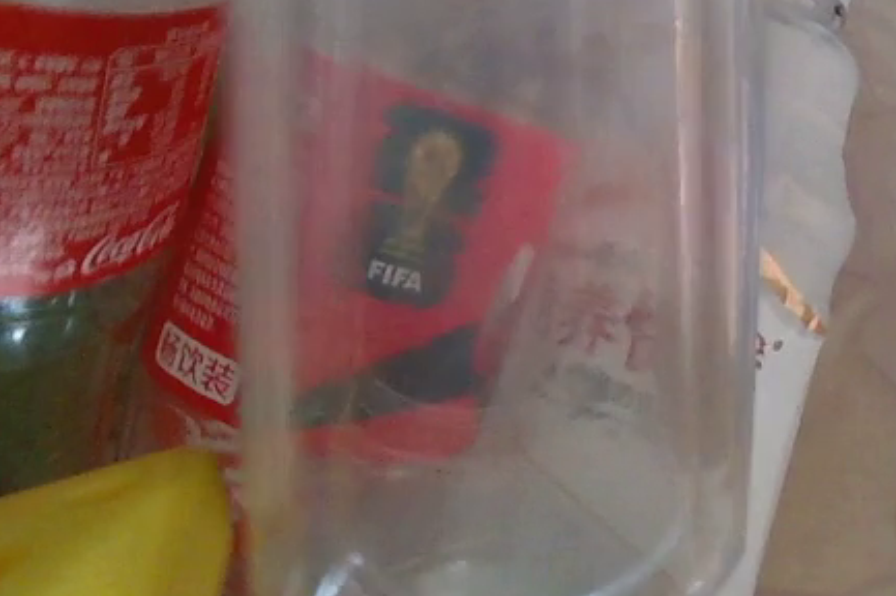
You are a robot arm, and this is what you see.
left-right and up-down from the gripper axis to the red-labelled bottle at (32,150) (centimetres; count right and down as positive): [-6.7, -3.2]
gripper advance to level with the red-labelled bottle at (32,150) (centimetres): 2.5
